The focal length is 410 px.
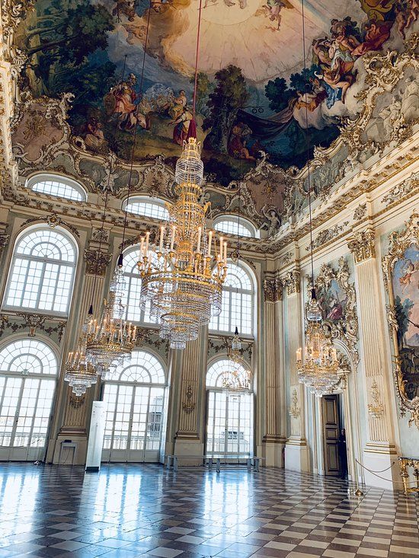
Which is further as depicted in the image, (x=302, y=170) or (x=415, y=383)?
(x=302, y=170)

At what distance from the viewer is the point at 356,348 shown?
1219cm

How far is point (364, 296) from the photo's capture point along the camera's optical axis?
12.0 meters

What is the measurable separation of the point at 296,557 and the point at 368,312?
8.41 meters

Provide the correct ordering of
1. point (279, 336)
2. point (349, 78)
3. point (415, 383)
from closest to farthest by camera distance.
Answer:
1. point (415, 383)
2. point (349, 78)
3. point (279, 336)

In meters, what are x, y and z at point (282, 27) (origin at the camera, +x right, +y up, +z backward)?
(2.51, 8.69, -14.32)

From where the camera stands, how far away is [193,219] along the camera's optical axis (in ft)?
23.1

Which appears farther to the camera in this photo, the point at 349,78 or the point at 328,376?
the point at 349,78

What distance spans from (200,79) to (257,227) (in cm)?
623

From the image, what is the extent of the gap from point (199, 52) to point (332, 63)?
4726mm

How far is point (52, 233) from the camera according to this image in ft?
49.6

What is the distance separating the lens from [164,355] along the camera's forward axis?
1523cm

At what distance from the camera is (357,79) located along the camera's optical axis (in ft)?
44.3

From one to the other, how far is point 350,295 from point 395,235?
236cm

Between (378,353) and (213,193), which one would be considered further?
(213,193)

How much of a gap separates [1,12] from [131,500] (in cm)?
925

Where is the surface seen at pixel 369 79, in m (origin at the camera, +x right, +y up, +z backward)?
(5.03, 6.26, -12.99)

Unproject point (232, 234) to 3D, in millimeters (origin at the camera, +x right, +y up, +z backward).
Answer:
(942, 1791, -16797)

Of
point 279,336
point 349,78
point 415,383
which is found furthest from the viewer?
point 279,336

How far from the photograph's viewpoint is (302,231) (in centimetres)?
1569

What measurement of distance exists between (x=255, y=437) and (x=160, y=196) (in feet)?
32.9

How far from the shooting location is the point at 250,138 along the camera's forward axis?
667 inches

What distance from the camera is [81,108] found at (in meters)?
15.2
